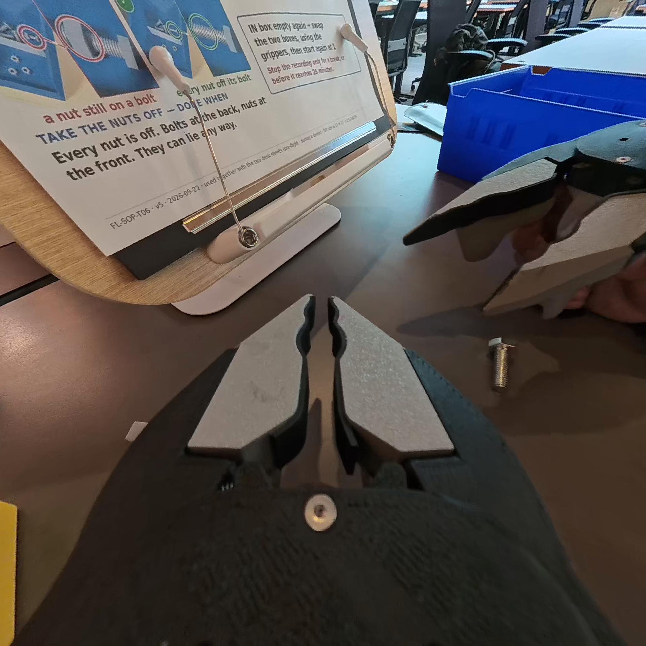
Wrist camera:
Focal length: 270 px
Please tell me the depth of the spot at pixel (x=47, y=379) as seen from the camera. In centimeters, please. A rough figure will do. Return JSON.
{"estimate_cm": 20}

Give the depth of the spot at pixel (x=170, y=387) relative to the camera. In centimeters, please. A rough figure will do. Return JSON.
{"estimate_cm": 19}

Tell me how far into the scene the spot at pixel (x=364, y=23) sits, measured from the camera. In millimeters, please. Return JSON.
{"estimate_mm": 251}

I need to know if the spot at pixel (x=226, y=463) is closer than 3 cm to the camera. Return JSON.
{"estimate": false}

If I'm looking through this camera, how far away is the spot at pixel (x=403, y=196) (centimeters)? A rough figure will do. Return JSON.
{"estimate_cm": 37}

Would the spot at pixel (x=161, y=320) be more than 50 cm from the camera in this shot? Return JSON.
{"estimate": false}

